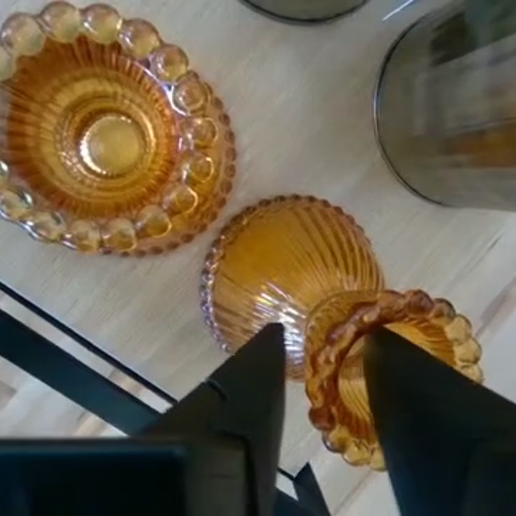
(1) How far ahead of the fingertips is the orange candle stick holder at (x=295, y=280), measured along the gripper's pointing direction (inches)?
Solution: approx. 1.0 in
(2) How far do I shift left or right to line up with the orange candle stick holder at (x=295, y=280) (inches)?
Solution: 0.3 in left
